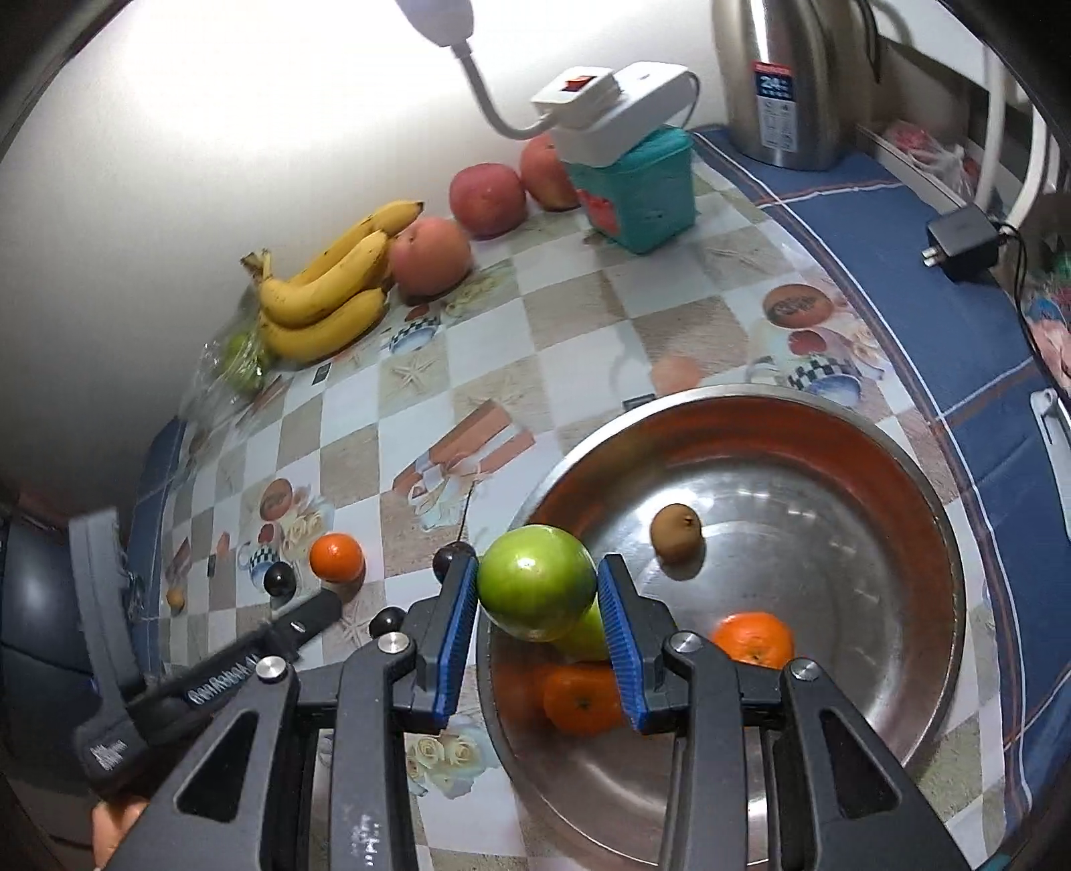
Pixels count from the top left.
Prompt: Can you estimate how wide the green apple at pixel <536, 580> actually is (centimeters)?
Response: About 3.3 cm.

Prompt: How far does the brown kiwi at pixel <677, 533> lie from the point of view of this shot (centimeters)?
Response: About 17.6 cm.

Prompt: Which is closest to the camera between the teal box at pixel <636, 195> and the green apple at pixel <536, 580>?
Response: The green apple.

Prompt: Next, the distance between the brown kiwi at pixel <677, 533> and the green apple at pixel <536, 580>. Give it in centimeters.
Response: About 9.6 cm.

